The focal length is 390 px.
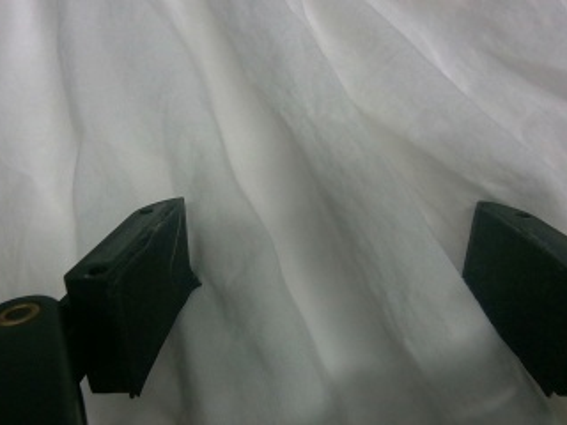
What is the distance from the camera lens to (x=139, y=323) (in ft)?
0.243

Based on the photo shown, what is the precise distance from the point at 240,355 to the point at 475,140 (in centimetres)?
9.0

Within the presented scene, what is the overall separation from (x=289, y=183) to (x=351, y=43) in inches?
2.73

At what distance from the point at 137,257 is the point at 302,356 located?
0.157 feet

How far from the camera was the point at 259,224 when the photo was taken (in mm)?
119

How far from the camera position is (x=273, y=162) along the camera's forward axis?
0.129 meters

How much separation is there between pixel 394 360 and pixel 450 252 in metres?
0.035

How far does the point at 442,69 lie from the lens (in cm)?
14.3

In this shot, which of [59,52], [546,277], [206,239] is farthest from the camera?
[59,52]

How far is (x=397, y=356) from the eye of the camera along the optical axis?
94mm

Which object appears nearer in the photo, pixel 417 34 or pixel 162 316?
pixel 162 316

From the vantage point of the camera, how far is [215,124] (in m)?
0.138

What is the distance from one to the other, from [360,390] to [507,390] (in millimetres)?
34

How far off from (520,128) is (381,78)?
0.160 feet

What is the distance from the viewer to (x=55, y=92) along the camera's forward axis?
16.1cm

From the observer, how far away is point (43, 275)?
11.9 centimetres

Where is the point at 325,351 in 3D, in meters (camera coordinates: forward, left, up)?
(0.098, -0.011, -0.035)

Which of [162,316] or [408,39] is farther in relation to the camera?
[408,39]

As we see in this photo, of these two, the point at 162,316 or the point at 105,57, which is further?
the point at 105,57

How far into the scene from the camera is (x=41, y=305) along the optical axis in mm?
65

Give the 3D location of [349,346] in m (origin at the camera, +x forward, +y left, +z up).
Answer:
(0.097, -0.017, -0.034)

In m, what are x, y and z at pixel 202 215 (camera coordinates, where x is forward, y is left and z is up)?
(0.122, 0.025, -0.001)

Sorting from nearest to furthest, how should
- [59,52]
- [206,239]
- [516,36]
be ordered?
[206,239]
[516,36]
[59,52]
